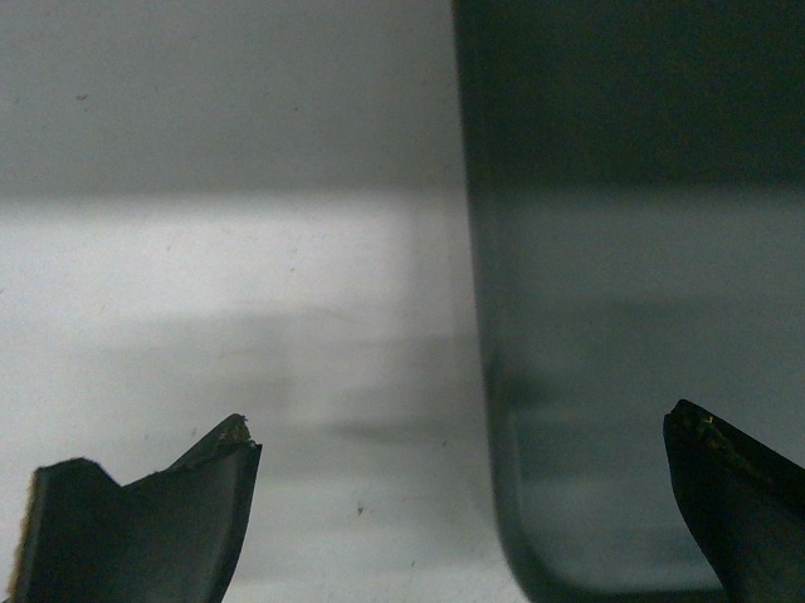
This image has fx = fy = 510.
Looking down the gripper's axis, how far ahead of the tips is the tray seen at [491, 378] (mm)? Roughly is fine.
38 millimeters.
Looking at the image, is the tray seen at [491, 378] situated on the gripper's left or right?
Right.
